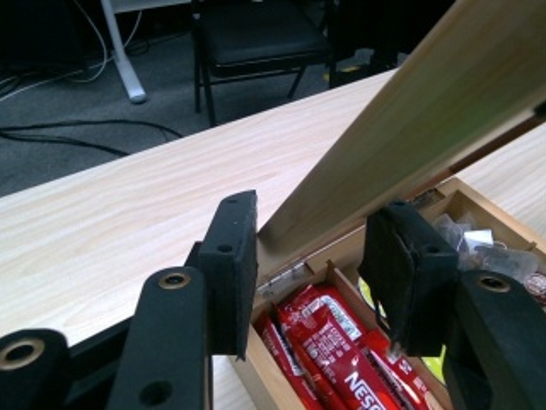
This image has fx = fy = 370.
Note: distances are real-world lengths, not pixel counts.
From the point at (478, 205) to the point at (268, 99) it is 145.1 cm.
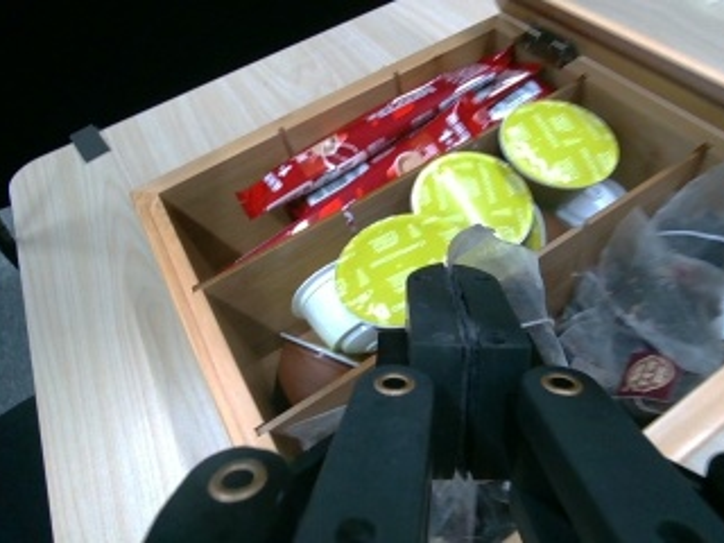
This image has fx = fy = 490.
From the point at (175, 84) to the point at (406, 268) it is 82.2 cm.
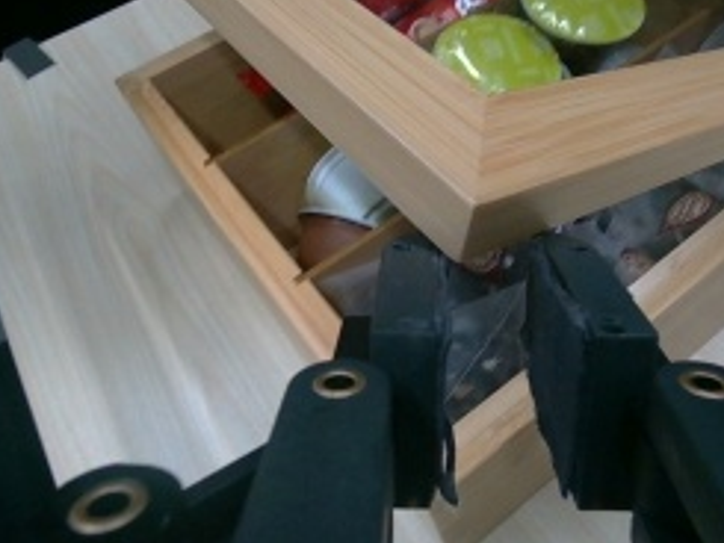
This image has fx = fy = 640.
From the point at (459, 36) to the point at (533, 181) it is 18.9 cm.
